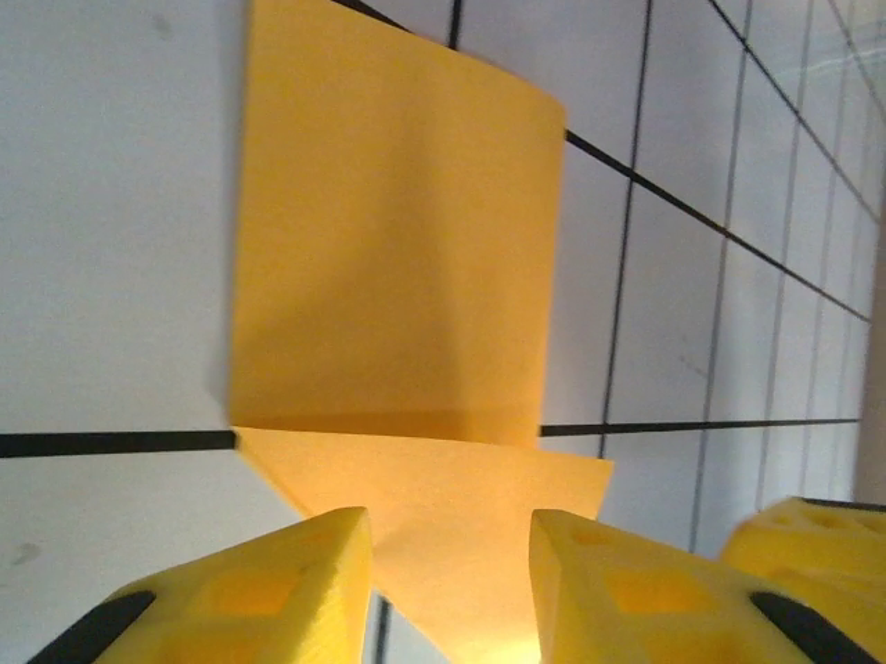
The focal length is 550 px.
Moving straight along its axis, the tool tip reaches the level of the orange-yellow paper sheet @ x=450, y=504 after 4 cm.
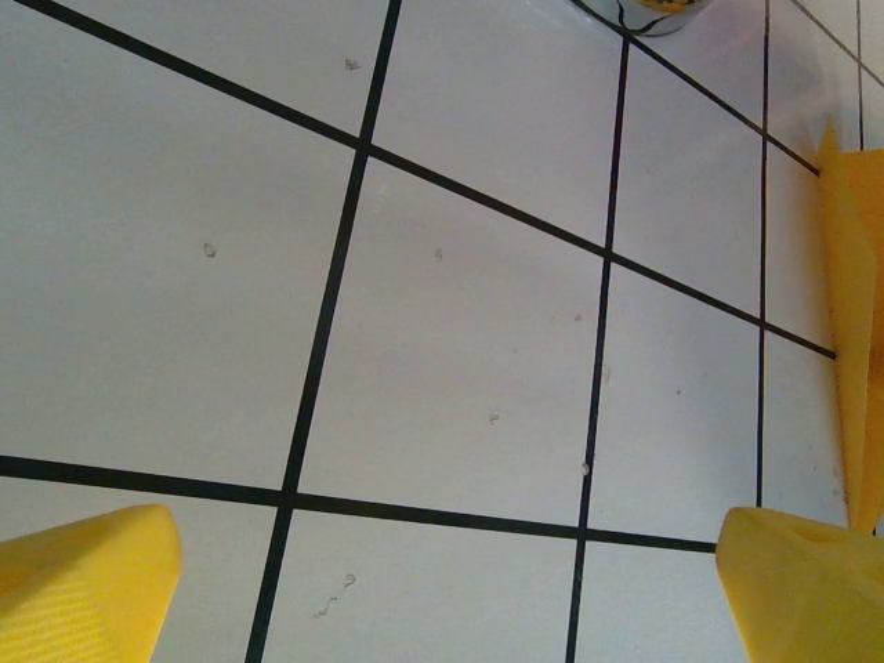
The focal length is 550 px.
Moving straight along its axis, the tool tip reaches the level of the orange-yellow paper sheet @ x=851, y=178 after 23 cm.
